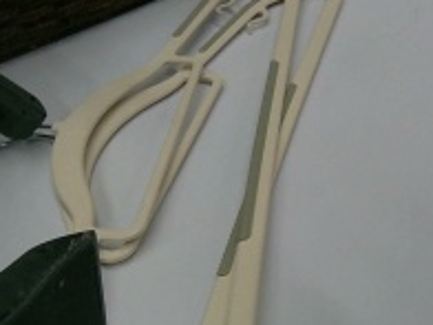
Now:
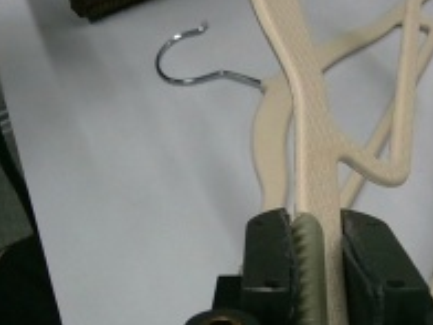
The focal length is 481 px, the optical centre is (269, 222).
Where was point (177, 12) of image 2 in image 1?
out of view
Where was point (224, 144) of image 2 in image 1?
[31, 195]
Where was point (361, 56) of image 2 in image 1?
[157, 107]
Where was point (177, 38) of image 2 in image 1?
out of view
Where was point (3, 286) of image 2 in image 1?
out of view
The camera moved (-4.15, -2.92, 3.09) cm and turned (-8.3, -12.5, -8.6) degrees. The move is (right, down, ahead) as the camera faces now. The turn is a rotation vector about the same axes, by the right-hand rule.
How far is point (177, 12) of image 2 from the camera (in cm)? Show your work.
Same point in image 1: out of view, so can't triangulate
Depth ≈ 31.6 cm
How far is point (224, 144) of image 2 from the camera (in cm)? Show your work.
Same point in image 1: (31, 195)
Lens distortion: small
Without the rotation = (31, 195) rotated by (8.3, 12.5, 8.6) degrees = (158, 103)
Parallax in x = 158 - 224 = -66 px
Pixels from centre = 158 - 269 = -111 px
Depth = (focal length · move right - pixels from centre · move ahead) / parallax = (481 · (-4.15) - (-111) · 3.09) / (-66) = (-1996.15 - (-342.99)) / (-66) = -1653.16 / (-66) = 25.0 cm
